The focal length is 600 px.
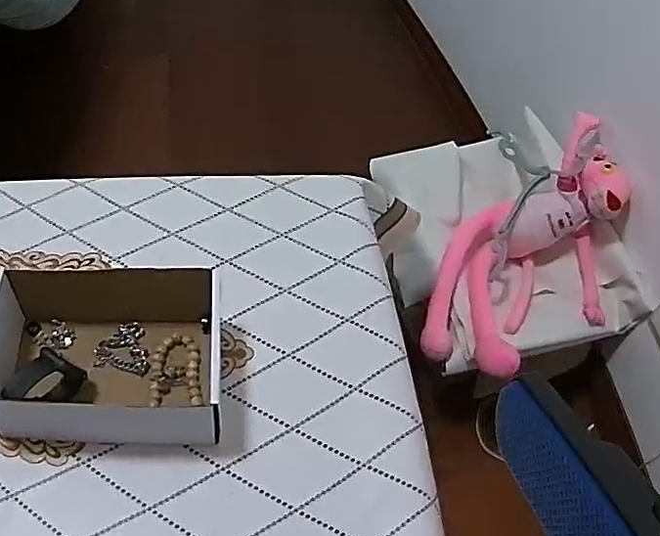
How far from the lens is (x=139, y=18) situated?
168.2 cm

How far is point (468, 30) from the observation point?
135.8 centimetres

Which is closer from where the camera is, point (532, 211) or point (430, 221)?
point (532, 211)

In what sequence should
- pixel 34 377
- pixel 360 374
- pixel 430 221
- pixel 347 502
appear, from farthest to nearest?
pixel 430 221 → pixel 360 374 → pixel 347 502 → pixel 34 377

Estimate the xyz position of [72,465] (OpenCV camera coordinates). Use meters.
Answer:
(-0.190, 0.155, 0.414)

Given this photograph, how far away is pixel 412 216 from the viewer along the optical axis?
2.440ft

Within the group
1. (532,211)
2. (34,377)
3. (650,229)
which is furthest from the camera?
(532,211)

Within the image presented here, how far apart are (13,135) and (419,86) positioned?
1.075 m

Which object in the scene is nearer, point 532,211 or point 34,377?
point 34,377

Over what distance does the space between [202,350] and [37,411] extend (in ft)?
0.501

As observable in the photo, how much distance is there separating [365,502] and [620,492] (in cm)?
37.8

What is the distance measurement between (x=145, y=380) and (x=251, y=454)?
0.348 feet

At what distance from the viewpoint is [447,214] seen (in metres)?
0.990

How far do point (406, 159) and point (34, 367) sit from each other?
2.517 feet

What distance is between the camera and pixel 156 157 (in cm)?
129.8

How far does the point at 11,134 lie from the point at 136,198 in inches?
36.33

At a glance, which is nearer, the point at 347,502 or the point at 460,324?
the point at 347,502

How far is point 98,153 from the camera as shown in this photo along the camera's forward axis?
1.284 m

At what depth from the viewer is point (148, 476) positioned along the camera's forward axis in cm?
41.9

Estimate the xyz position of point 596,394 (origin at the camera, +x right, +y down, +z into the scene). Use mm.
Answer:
(473, 229, 977)

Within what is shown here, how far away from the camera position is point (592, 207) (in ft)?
2.811

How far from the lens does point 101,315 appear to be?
0.489 metres

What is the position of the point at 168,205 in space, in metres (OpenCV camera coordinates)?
(-0.163, -0.062, 0.596)
